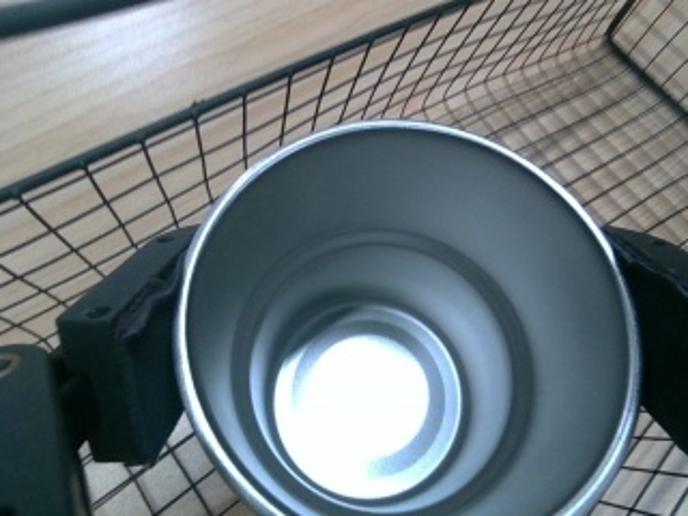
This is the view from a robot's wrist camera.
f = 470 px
[request] depth from camera for the steel cup at (405, 323)
I need it in cm.
[reply] Approximately 11.9 cm.
[request] Distance of the spot at (624, 24) from the lens (cm)?
[reply] Approximately 26.0 cm.
[request] How far does the camera sit from the spot at (63, 136) (cm)?
[reply] Approximately 19.5 cm.
[request] Find the real distance, not the image one, between the steel cup at (405, 323) and the spot at (41, 424). I need it in cm.
[reply] Approximately 8.1 cm.
[request] What is the direct line distance between the spot at (658, 50) and the spot at (93, 222) (cm)?
[reply] Approximately 30.5 cm.
[request] 10 cm — is the spot at (658, 50) closer than that to the camera? (yes/no)
[reply] No.
[request] Distance of the spot at (398, 248) from the lens (cm)?
[reply] Approximately 10.8 cm.
